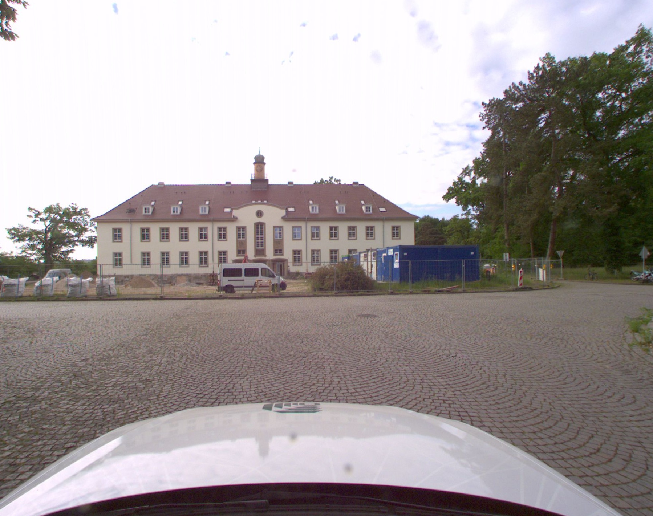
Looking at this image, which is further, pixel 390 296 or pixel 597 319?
pixel 390 296

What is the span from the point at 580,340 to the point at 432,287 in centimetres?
1631

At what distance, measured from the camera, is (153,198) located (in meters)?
56.2

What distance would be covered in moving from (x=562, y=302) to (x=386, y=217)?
140 ft

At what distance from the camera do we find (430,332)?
28.0 feet

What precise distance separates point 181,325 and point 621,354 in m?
9.65

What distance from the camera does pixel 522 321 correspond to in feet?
35.8

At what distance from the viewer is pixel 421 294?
20.2 meters

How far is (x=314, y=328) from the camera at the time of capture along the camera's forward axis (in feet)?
30.1

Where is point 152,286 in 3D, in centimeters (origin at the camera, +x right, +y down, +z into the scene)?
(-2142, 344, 4088)

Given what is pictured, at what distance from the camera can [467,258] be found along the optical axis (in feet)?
88.7

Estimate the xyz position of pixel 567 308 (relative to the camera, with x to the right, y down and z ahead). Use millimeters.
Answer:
(8643, 1853, 13892)

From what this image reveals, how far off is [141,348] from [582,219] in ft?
155

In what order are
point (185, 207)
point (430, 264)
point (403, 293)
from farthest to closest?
1. point (185, 207)
2. point (430, 264)
3. point (403, 293)

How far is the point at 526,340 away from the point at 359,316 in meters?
4.64

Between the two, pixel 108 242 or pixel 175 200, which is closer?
pixel 108 242

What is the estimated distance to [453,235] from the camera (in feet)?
248

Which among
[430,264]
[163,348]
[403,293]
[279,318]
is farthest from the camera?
[430,264]

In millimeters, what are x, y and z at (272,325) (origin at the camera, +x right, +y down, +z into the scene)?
(-1523, 1821, 9422)

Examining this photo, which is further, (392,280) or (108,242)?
(108,242)

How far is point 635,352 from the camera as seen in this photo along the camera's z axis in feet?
23.3

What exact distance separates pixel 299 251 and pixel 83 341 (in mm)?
48733

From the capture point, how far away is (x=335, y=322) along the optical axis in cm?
1007
